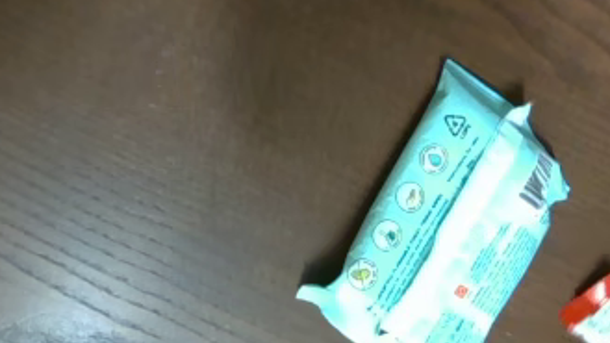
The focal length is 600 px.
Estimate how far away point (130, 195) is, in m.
0.260
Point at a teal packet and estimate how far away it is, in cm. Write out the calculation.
Pixel: (458, 221)
Opposite edges: (382, 191), (519, 279)
Apparent size = sqrt((519 - 382)^2 + (279 - 191)^2) = 163 px
Real size: about 7.2 cm
Depth = focal length * real size / apparent size = 600 * 7.2 / 163 = 26.5 cm
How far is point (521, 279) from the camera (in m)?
0.286
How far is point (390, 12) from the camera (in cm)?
26.5
